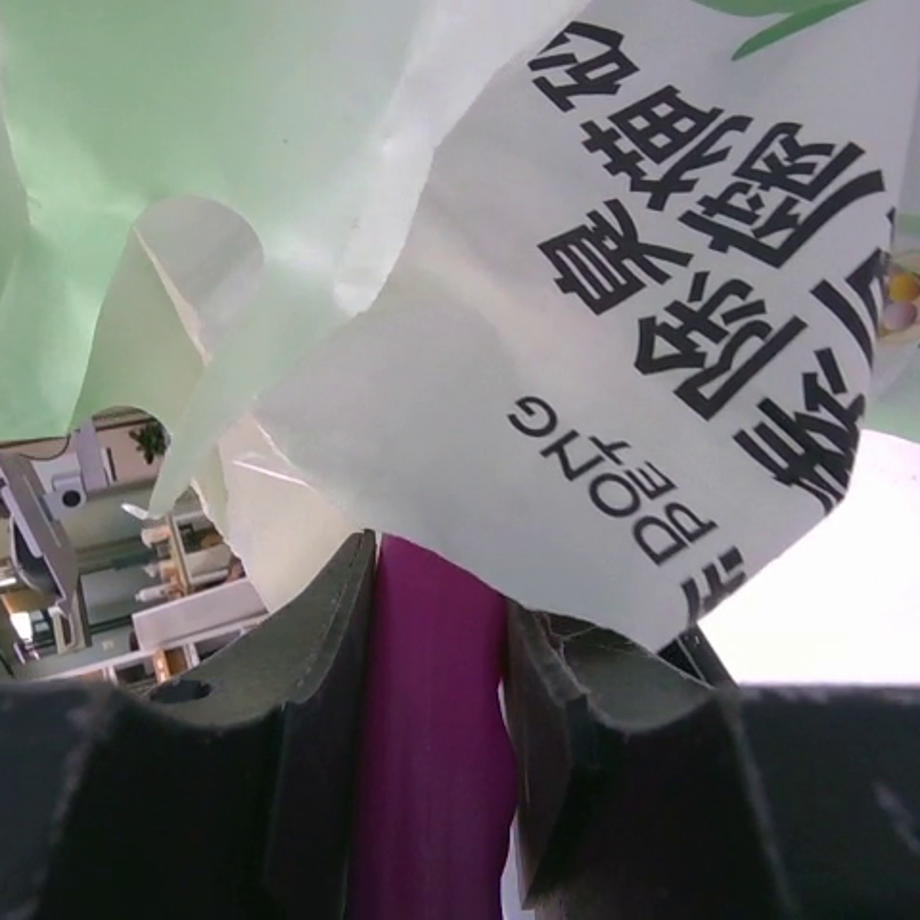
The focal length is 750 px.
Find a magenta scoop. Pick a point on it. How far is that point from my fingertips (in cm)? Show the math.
Where the fingertips would meet: at (439, 547), depth: about 14.9 cm
Magenta scoop: at (432, 769), depth: about 9.8 cm
Ahead = object depth - fingertip depth = 9.8 - 14.9 = -5.1 cm
Right of the fingertips: about 0.0 cm
Down from the fingertips: about 2.3 cm
Total distance = sqrt(ahead^2 + right^2 + down^2) = sqrt((-5.1)^2 + 0.0^2 + 2.3^2) = 5.6 cm
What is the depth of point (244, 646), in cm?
9.0
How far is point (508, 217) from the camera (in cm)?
12.0
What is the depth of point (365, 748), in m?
0.103
